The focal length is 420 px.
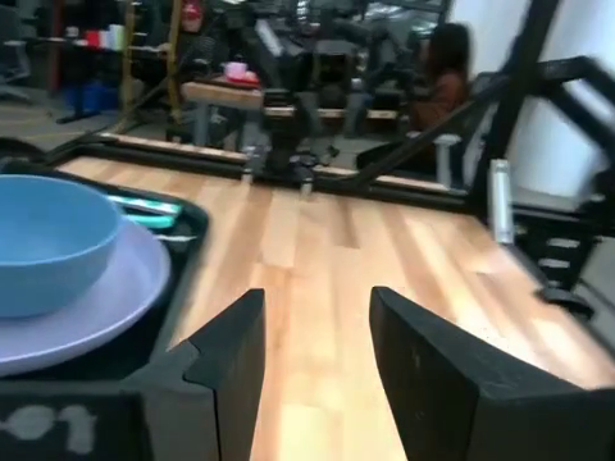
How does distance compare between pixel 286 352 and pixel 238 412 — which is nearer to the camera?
pixel 238 412

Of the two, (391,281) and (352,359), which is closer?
(352,359)

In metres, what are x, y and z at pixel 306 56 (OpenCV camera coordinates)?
(-0.002, -0.258, 0.618)

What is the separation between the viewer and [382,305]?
95 millimetres

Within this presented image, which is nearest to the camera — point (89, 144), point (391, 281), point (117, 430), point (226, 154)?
point (117, 430)

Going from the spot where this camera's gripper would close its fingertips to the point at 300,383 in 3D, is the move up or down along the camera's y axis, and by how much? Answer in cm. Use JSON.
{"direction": "down", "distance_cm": 9.8}

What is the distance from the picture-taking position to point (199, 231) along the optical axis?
498 mm

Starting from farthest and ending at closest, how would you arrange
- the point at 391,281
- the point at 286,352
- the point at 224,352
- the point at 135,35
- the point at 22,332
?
the point at 135,35
the point at 391,281
the point at 286,352
the point at 22,332
the point at 224,352

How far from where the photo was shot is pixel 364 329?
1.301 ft

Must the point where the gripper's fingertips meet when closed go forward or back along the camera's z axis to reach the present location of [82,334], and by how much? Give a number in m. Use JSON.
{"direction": "forward", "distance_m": 0.189}

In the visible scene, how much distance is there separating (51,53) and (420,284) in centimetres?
450.6

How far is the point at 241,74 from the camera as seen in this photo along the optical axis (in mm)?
2135

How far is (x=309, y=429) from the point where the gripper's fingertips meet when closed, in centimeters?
20.7

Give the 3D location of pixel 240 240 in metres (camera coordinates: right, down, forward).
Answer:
(-0.086, 0.012, 0.522)

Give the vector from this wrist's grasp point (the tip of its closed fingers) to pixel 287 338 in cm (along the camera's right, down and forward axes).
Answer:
(-2.2, 7.5, 25.5)

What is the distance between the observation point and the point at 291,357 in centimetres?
34.3

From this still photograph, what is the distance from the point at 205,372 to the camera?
62 millimetres

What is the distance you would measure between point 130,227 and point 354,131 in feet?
1.04

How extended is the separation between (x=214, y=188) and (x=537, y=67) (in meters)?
0.53

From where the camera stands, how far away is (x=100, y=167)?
0.68m

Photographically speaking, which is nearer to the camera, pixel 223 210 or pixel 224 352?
pixel 224 352

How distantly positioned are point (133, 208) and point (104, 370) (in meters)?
0.26

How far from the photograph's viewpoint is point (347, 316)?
40.9 cm

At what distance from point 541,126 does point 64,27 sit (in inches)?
167.78

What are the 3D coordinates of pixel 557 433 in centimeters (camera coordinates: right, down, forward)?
(2.7, 2.2, 4.6)

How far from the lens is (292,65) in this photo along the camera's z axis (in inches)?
24.90

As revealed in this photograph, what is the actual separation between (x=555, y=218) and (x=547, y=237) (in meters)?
0.04
